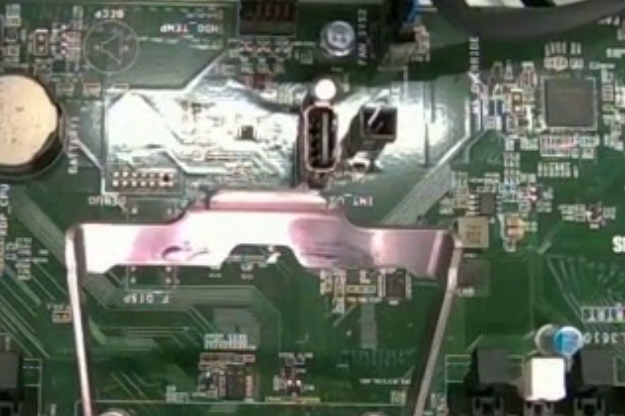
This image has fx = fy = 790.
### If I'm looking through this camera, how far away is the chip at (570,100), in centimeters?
17.3 cm

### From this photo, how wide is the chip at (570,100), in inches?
0.5 in

